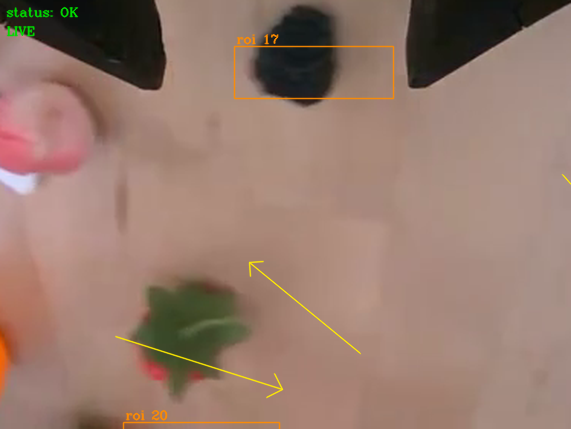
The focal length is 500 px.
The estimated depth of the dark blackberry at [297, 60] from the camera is thirteen centimetres.
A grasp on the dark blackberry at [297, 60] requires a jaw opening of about two centimetres.
